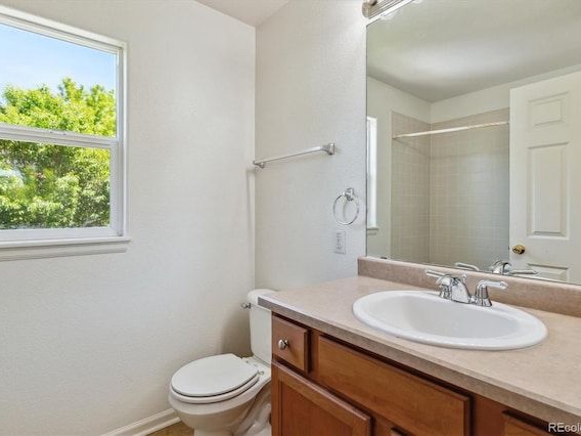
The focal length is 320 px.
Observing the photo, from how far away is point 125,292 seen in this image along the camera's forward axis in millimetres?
1687

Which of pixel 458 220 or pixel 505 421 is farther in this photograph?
pixel 458 220

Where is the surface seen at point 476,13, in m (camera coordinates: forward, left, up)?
(1.17, -0.68, 0.74)

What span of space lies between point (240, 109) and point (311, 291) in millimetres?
1418

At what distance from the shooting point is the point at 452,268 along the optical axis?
1.23 m

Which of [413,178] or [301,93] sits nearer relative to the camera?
[413,178]

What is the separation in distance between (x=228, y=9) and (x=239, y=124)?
0.68 m

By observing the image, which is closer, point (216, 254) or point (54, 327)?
point (54, 327)

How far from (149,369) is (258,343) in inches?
24.0

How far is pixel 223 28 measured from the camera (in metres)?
2.03

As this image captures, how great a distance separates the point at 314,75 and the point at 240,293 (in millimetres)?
1417

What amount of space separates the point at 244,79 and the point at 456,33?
4.37ft

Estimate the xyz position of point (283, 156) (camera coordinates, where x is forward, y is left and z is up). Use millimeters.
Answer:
(1867, 40, 361)

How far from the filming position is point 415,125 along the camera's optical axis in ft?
4.54

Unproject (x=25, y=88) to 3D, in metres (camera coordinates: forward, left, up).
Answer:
(1.50, 1.25, 0.61)

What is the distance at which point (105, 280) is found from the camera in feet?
5.35

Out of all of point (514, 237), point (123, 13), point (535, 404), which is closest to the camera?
point (535, 404)

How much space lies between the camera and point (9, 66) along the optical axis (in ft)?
4.80

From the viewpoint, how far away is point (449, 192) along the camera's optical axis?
128cm

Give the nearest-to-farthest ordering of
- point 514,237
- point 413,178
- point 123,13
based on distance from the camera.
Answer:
point 514,237
point 413,178
point 123,13

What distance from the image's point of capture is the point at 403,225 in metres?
1.43

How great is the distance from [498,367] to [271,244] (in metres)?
1.53

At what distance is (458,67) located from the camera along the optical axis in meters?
1.25
